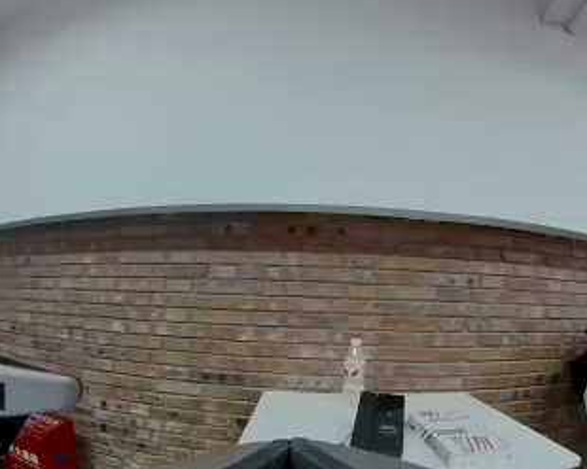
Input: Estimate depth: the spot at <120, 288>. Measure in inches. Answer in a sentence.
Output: The spot at <120, 288> is at a depth of 44.1 inches.
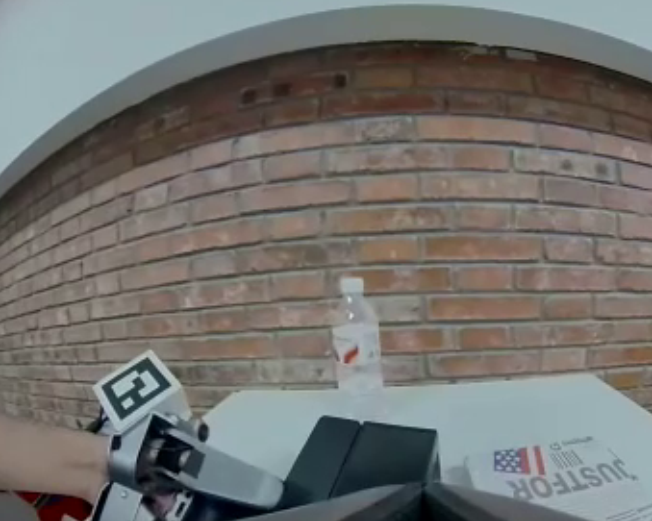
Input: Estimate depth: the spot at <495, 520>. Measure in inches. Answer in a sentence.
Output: The spot at <495, 520> is at a depth of 2.0 inches.
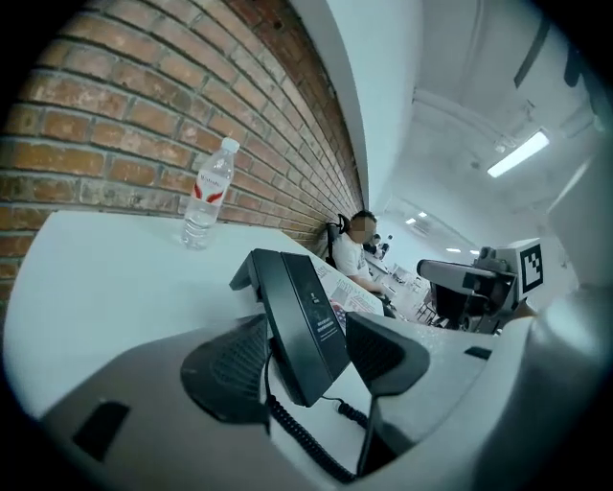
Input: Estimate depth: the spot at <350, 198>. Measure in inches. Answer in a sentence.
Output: The spot at <350, 198> is at a depth of 61.7 inches.
